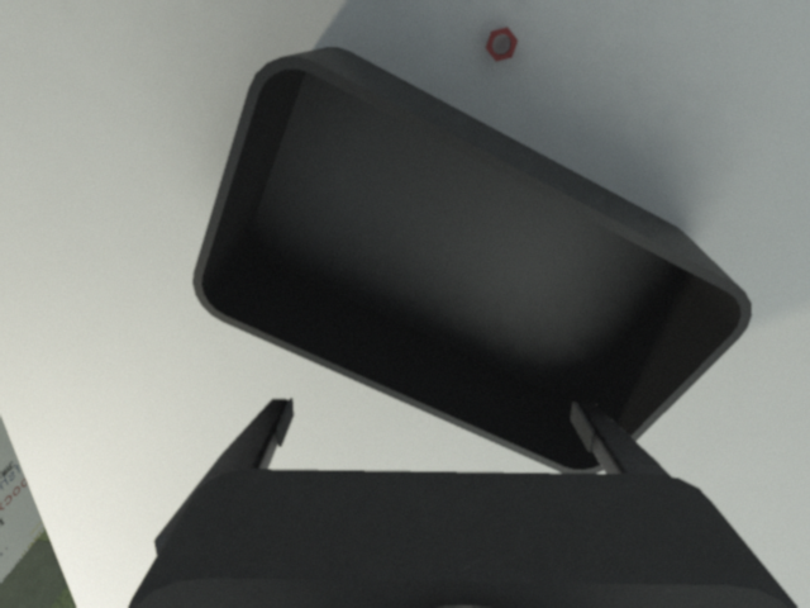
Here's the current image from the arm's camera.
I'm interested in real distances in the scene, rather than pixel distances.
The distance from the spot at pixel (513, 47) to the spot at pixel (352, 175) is 9.8 centimetres.
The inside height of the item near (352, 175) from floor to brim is 6.4 centimetres.
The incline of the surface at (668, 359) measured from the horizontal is 90 deg.
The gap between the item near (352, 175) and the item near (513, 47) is 2.7 centimetres.
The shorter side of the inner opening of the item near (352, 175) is 11.8 centimetres.
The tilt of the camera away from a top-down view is 29 deg.
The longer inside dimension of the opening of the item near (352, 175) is 22.0 centimetres.
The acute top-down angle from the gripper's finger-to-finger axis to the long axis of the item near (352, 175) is 25 deg.
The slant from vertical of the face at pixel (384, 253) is 90 deg.
